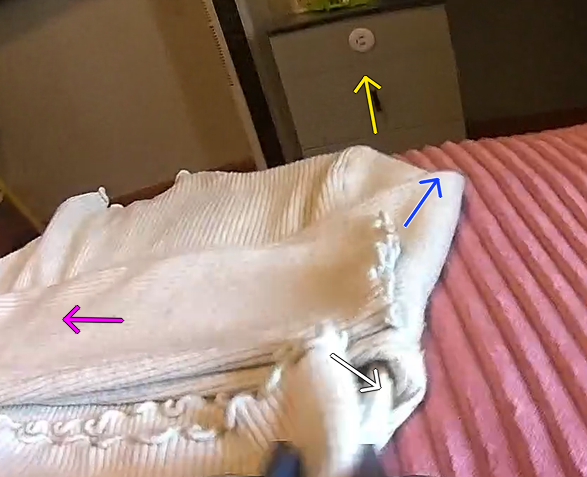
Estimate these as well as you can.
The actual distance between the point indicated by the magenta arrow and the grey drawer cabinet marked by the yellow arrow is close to 1099 mm.
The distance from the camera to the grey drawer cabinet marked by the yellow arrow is 1244 mm.
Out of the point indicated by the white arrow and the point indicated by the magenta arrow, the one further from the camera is the point indicated by the magenta arrow.
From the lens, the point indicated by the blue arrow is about 273 mm away.
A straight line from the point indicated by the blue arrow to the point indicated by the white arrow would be 133 mm long.
